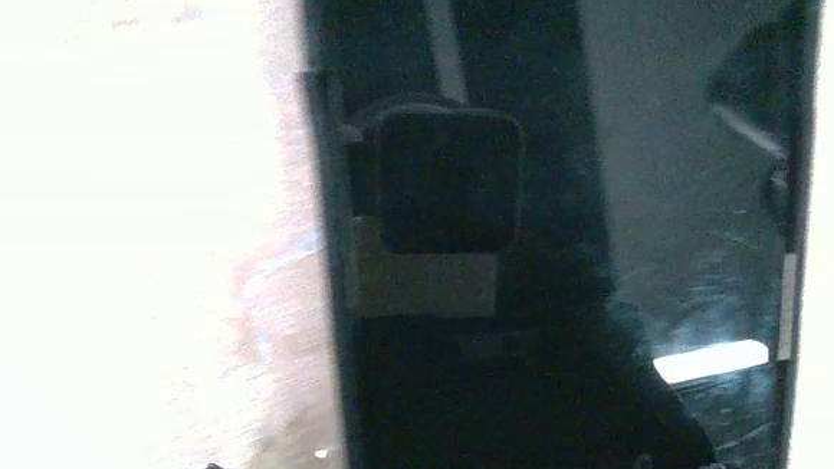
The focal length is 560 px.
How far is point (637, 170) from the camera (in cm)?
9.5
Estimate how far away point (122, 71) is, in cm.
8.8
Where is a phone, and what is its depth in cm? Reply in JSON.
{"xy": [562, 137], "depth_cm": 9.3}
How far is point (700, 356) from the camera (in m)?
0.10
